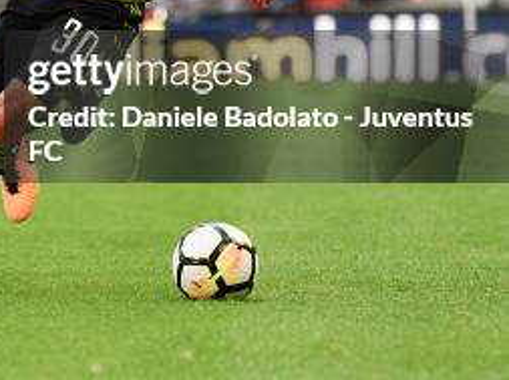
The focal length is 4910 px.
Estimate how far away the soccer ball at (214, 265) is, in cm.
1770.3
